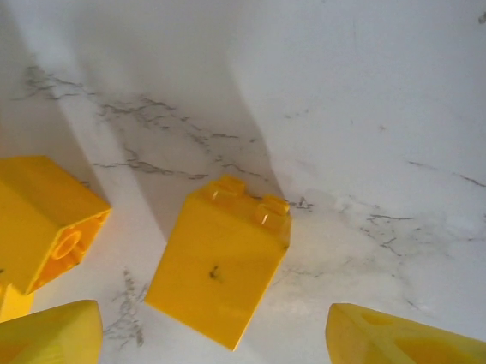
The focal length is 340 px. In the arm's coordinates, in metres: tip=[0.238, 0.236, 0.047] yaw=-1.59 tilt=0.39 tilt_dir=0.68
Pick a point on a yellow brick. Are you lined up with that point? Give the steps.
Yellow brick: at (30, 222)
Where the gripper would land: (219, 311)
Offset right in the picture ≈ -0.063 m
Offset up in the picture ≈ 0.023 m
Picture right, in the arm's axes = (cos(yaw), sin(yaw)) = (cos(-1.59), sin(-1.59)) = (-0.019, -1.000)
Picture up, in the arm's axes = (-sin(yaw), cos(yaw)) = (1.000, -0.019)
Move = offset right × picture right + offset up × picture up = -0.063 × (-0.019, -1.000) + 0.023 × (1.000, -0.019) = (0.024, 0.063) m
New position = tip + move = (0.238, 0.236) + (0.024, 0.063) = (0.262, 0.299) m
Distance to move = √(0.024² + 0.063²) = 0.067 m
Lined up (within 0.02 m)? 0.067 ≥ 0.02, so no
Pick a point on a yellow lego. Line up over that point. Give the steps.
Yellow lego: at (228, 242)
Where the gripper would land: (219, 311)
Offset right in the picture ≈ 0.003 m
Offset up in the picture ≈ 0.021 m
Picture right, in the arm's axes = (cos(yaw), sin(yaw)) = (cos(-1.59), sin(-1.59)) = (-0.019, -1.000)
Picture up, in the arm's axes = (-sin(yaw), cos(yaw)) = (1.000, -0.019)
Move = offset right × picture right + offset up × picture up = 0.003 × (-0.019, -1.000) + 0.021 × (1.000, -0.019) = (0.021, -0.003) m
New position = tip + move = (0.238, 0.236) + (0.021, -0.003) = (0.259, 0.233) m
Distance to move = √(0.021² + (-0.003)²) = 0.021 m
Already lined up (within 0.02 m)? 0.021 ≥ 0.02, so no
